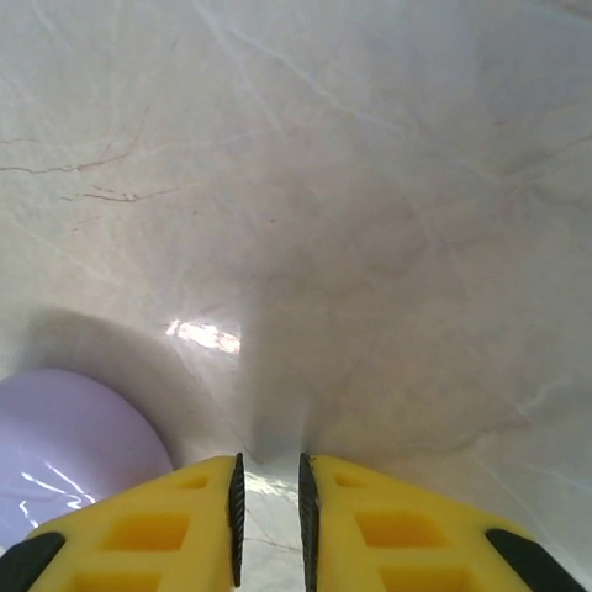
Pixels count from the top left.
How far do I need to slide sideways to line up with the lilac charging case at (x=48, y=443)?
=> 41 millimetres left, roughly.
